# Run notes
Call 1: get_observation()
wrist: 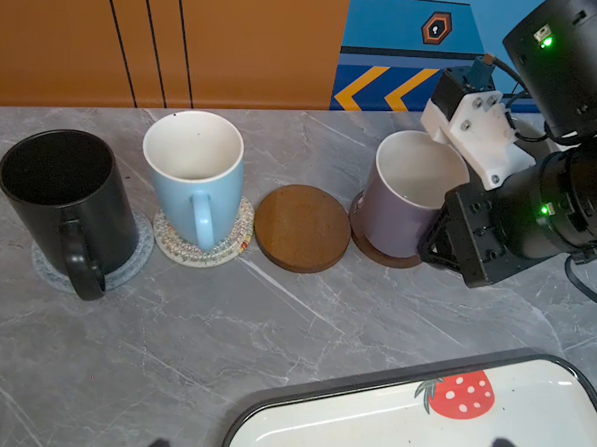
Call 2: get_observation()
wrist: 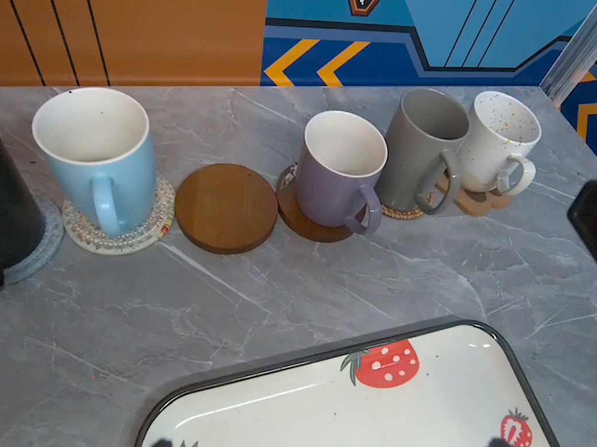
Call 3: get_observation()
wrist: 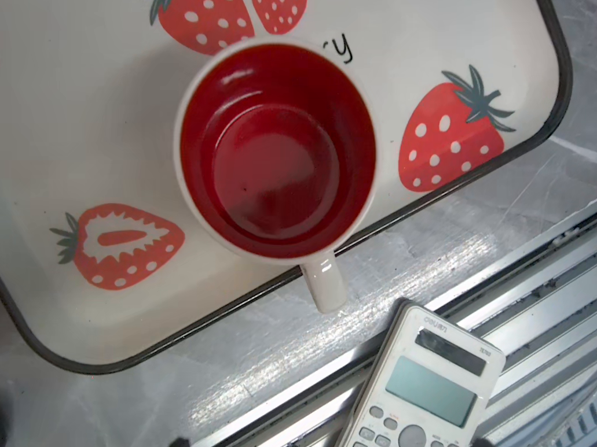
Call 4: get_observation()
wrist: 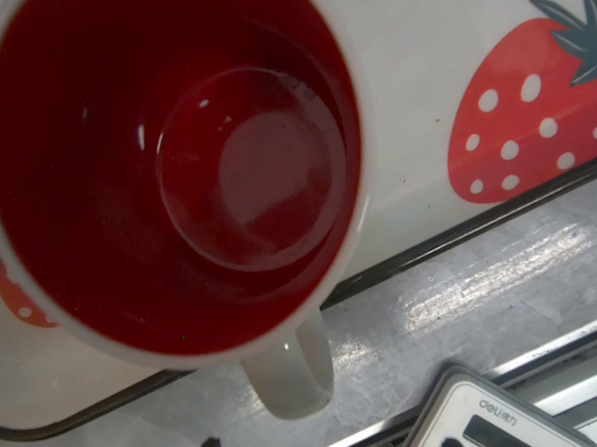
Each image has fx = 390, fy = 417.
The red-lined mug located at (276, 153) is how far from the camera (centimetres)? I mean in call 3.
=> Close to 23.3 centimetres.
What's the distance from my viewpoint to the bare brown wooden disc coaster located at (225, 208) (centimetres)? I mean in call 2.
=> Its depth is about 43.1 centimetres.
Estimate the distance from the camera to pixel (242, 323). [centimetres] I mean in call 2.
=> Close to 37.3 centimetres.
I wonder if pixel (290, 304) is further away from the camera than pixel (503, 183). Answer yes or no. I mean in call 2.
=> no
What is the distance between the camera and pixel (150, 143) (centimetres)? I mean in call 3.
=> I'd estimate 23.4 centimetres.
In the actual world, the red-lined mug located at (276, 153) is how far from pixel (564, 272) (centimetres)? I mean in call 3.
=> It comes to 21.9 centimetres.
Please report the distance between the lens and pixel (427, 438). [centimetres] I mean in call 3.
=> Looks like 23.7 centimetres.
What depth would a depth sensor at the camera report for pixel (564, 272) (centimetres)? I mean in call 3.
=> It's 26.4 centimetres away.
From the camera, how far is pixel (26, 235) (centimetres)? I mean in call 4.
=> The camera is 9.2 centimetres from pixel (26, 235).
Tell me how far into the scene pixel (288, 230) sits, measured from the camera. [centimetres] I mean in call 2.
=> 44.1 centimetres from the camera.
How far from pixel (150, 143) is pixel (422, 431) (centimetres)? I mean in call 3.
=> I get 23.3 centimetres.
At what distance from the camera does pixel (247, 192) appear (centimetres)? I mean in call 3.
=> The depth is 23.2 centimetres.
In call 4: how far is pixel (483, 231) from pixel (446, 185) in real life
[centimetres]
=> Roughly 2.3 centimetres.
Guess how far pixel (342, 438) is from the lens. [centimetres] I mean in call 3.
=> Close to 23.7 centimetres.
